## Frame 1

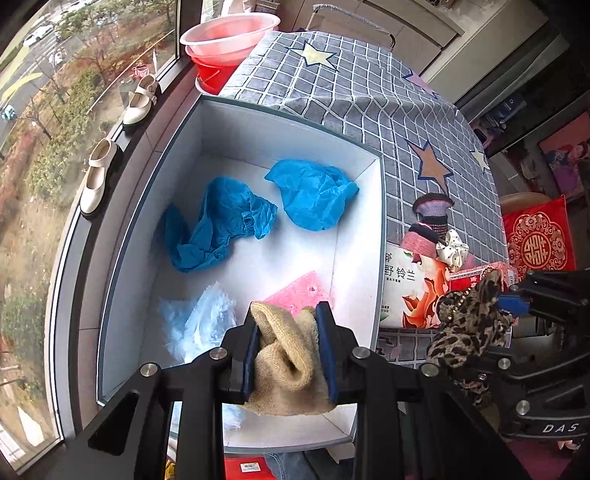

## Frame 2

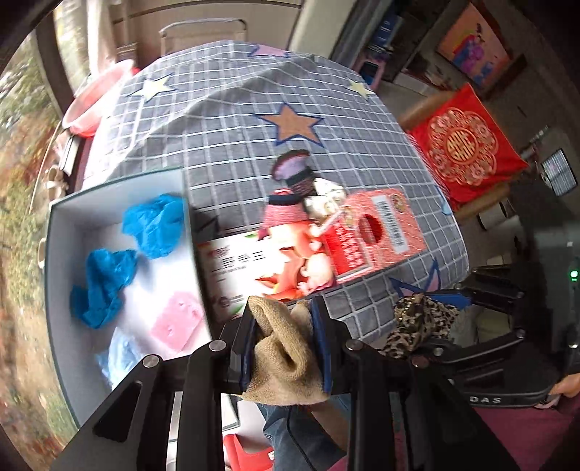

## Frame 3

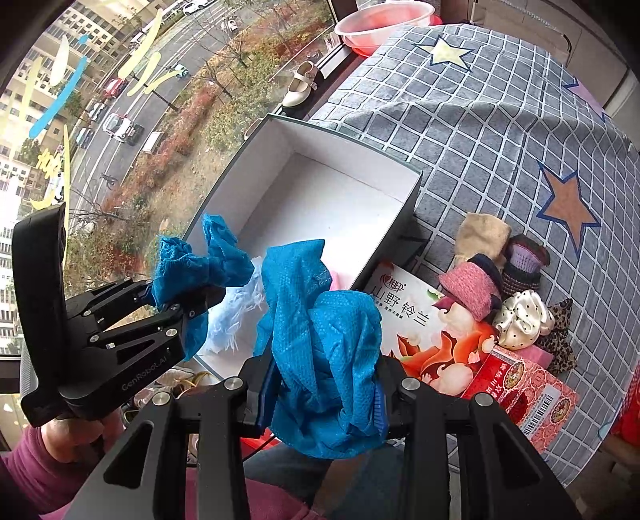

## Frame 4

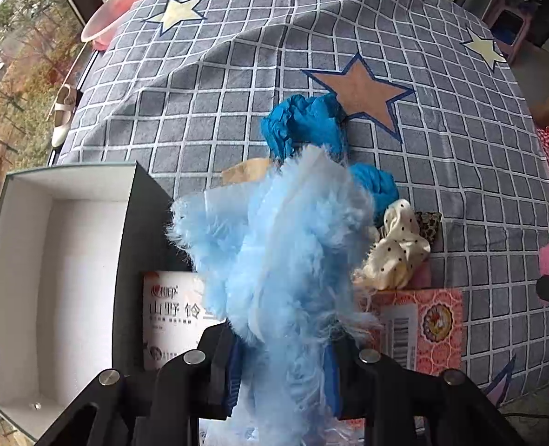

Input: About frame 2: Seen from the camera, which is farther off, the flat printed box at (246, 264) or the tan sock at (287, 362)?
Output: the flat printed box
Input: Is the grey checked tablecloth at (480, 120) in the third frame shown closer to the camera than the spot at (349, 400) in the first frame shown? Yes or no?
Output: no
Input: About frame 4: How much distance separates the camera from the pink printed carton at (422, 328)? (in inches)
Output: around 5.1 inches
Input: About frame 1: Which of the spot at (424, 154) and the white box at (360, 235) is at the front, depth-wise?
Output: the white box at (360, 235)
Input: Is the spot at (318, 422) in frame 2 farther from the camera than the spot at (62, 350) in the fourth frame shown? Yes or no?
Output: yes
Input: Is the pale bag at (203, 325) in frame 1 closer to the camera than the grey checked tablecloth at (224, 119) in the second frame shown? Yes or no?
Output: yes
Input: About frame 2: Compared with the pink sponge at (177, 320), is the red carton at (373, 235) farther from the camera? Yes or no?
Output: no
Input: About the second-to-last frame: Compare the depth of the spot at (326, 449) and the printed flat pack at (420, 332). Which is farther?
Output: the printed flat pack at (420, 332)
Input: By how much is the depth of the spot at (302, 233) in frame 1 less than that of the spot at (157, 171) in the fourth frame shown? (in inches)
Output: 1.7 inches
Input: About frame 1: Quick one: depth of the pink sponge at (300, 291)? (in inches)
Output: around 9.2 inches
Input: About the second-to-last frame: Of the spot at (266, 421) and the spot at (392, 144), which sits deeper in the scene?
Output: the spot at (392, 144)
